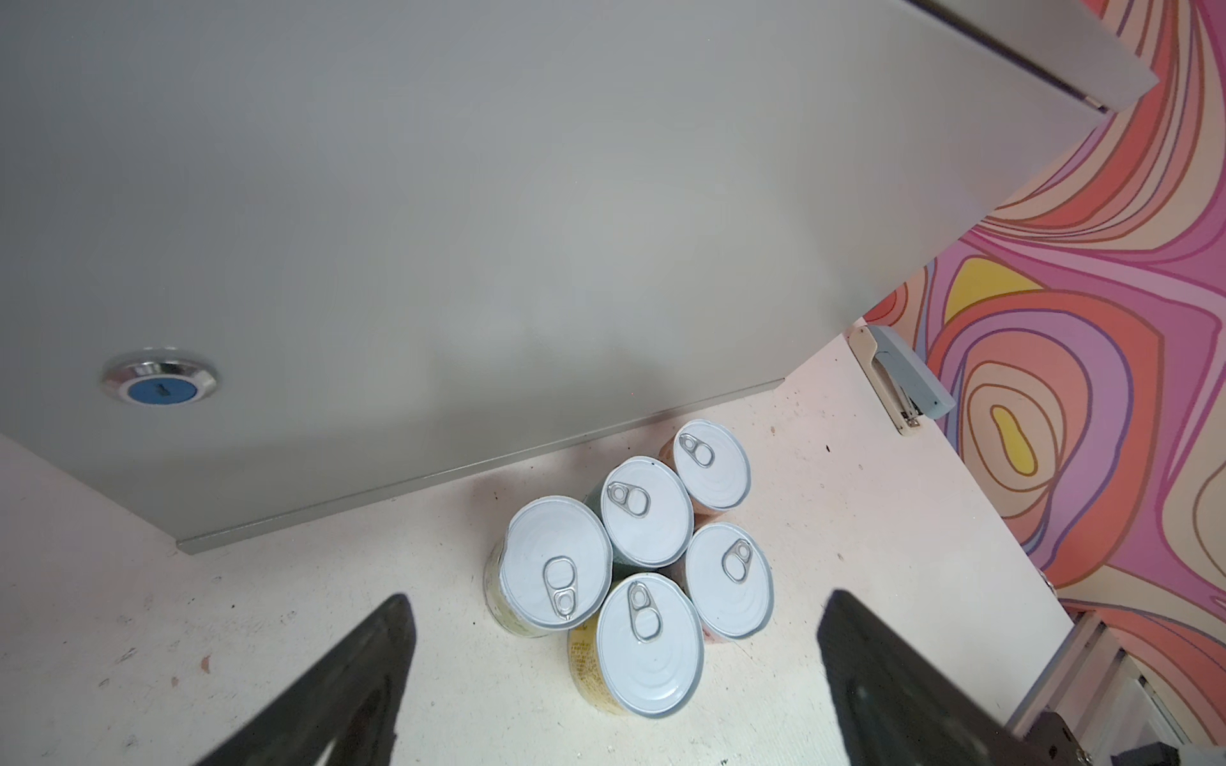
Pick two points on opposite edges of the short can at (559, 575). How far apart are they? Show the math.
Actual span: about 7.2 cm
Edges: (502, 540), (601, 601)
Apparent span = sqrt((601 - 502)^2 + (601 - 540)^2) = 116 px
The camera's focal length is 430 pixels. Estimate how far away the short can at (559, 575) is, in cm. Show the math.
Distance from the camera = focal length * actual span / apparent span = 430 * 7.2 / 116 = 26.7 cm
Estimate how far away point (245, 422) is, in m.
0.178
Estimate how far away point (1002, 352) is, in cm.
59.9
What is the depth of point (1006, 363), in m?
0.596
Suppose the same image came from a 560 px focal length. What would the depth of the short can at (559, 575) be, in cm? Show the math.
Distance from the camera = focal length * actual span / apparent span = 560 * 7.2 / 116 = 34.8 cm
